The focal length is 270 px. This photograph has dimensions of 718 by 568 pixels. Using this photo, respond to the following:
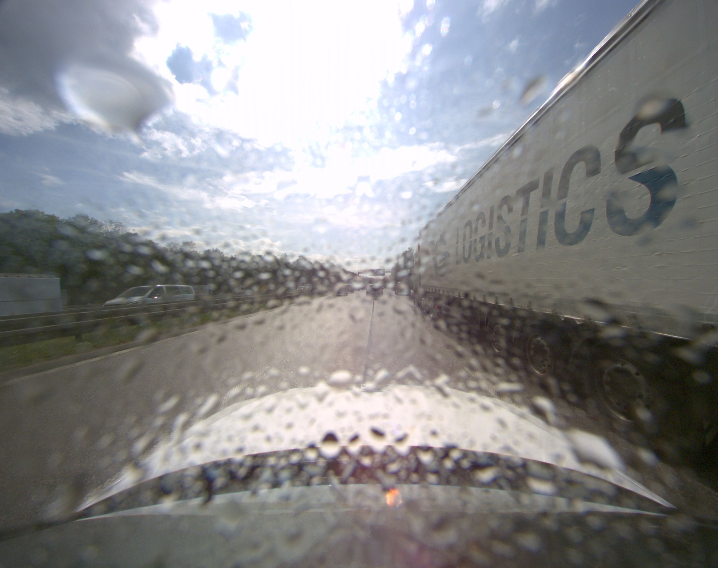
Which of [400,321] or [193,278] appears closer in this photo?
[400,321]

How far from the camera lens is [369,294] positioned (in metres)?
26.5

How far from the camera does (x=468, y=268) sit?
256 inches

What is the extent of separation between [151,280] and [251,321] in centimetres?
4059

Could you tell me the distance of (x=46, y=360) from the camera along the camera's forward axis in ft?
18.6

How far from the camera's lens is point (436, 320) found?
33.2ft

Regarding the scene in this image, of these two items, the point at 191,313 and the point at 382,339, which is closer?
the point at 382,339

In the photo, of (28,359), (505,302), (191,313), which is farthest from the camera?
(191,313)

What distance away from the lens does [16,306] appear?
1503 centimetres

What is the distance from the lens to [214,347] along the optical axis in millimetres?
6756

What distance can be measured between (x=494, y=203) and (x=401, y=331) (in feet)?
15.8

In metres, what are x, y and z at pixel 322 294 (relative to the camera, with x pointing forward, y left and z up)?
(36.44, 5.60, -1.68)

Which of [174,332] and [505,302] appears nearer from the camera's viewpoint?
[505,302]

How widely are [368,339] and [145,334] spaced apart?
22.3ft

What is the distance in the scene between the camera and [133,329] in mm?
7962

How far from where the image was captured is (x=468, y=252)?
254 inches

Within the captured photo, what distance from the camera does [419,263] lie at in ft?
44.1

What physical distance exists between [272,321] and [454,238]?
26.8ft

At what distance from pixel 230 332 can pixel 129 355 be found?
2837mm

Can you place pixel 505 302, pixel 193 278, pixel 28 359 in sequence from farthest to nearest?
pixel 193 278 > pixel 28 359 > pixel 505 302

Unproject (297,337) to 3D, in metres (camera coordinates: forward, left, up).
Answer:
(7.77, 1.92, -1.58)

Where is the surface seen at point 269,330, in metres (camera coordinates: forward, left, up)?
(8.88, 3.14, -1.57)

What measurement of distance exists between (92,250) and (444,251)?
153 feet
